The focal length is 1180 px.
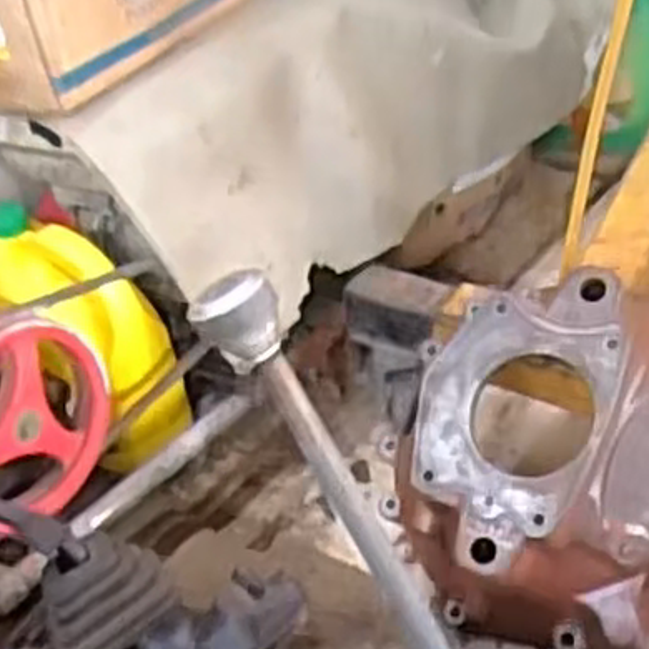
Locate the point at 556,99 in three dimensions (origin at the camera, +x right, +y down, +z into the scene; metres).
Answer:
(0.300, -0.291, 1.521)

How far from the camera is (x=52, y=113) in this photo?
3.643ft

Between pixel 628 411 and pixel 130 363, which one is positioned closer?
pixel 628 411

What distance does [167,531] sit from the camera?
121.0cm

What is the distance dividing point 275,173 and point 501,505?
0.458 metres

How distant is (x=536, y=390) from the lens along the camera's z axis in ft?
3.878

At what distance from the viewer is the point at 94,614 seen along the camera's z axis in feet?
3.087

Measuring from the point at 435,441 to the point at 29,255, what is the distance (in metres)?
0.464

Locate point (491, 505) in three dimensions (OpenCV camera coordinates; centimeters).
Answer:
(13.7, 14.8, 95.4)

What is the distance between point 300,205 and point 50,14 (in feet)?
1.021

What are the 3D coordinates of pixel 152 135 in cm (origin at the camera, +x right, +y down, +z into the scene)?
(-16.2, -17.9, 116.1)

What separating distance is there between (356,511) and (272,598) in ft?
1.348

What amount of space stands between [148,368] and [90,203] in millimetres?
189

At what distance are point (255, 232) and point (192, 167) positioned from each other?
0.092 m

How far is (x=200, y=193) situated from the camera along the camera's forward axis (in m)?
1.187

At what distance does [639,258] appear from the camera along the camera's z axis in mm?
1261

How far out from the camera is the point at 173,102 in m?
1.178

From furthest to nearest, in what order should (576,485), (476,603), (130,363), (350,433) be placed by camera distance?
(350,433), (130,363), (476,603), (576,485)

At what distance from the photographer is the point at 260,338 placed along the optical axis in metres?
0.546

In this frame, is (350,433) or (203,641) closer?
(203,641)

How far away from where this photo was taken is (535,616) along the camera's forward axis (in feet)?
3.287

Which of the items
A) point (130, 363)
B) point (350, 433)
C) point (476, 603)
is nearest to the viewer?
point (476, 603)
